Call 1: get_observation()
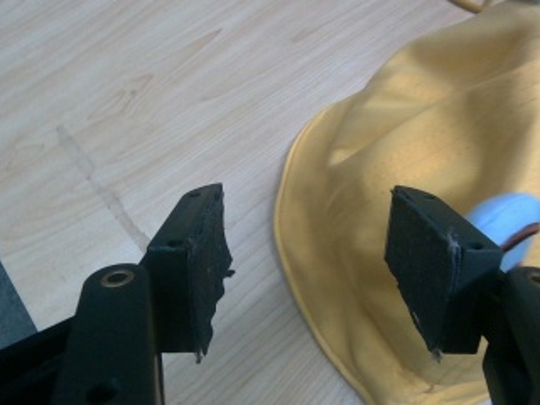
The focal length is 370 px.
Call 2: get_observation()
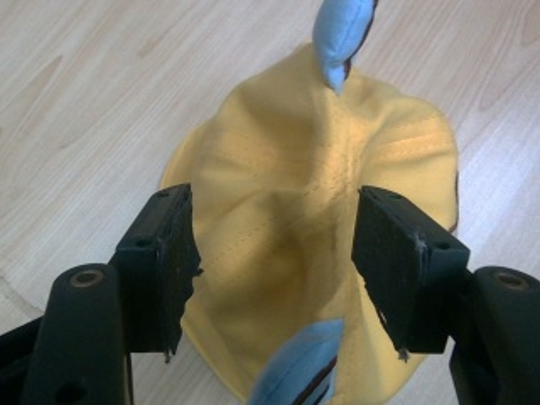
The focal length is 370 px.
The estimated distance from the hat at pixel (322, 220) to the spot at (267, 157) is 55 millimeters.
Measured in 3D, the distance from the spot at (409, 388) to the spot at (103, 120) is 274 millimeters.
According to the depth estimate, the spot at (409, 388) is 230 millimeters from the camera.
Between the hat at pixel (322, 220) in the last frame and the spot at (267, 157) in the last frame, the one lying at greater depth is the spot at (267, 157) in the last frame.
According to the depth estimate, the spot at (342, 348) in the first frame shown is 201 millimeters from the camera.
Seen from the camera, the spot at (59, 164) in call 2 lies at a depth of 256 millimeters.
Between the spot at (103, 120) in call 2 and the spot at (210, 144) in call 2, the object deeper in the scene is the spot at (103, 120) in call 2.
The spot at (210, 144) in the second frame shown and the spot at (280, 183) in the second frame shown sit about 48 millimeters from each other.
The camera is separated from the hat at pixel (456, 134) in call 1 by 139 millimeters.
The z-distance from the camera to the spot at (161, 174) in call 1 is 266 millimeters.
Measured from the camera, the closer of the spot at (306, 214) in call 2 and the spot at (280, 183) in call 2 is the spot at (306, 214) in call 2.
